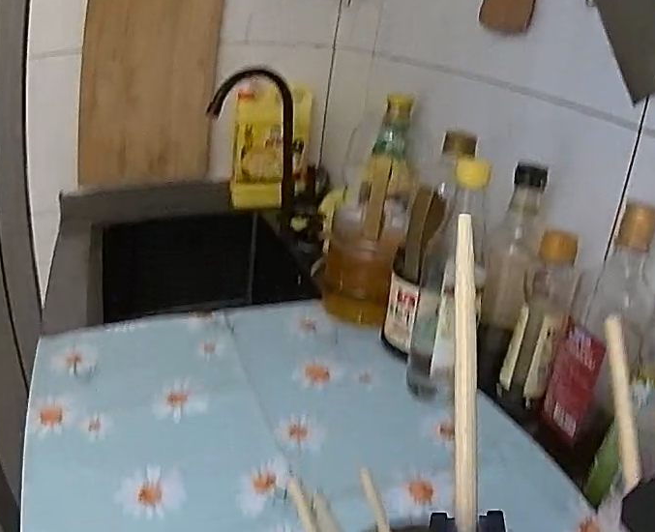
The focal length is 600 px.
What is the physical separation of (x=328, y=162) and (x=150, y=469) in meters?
0.822

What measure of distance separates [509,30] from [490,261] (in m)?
0.286

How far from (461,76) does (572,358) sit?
1.380ft

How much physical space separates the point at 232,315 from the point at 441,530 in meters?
0.670

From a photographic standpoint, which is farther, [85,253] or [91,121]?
[91,121]

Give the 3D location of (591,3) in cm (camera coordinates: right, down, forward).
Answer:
(23.9, -27.2, 51.2)

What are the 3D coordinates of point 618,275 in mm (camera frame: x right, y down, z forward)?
(237, 2, 452)

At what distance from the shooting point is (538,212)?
56.6 cm

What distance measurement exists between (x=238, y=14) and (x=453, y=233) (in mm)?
754

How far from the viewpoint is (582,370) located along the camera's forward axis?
478mm

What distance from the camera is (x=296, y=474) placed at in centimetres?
49.8

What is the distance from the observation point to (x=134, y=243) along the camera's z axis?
1094 mm

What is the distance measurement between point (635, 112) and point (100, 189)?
0.950 m

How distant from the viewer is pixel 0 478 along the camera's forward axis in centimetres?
128.5

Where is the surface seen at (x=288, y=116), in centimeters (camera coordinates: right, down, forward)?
(-7.6, -26.4, 104.0)

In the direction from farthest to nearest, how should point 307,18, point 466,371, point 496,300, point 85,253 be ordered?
point 307,18, point 85,253, point 496,300, point 466,371

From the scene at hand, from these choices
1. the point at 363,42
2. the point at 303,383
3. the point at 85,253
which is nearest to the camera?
the point at 303,383

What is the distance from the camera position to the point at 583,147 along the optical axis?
547 millimetres

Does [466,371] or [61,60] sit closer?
[466,371]

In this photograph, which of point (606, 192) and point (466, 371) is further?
point (606, 192)

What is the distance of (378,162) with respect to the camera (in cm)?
67.5

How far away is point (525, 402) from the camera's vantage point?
0.562 meters

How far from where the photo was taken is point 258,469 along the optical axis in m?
0.502
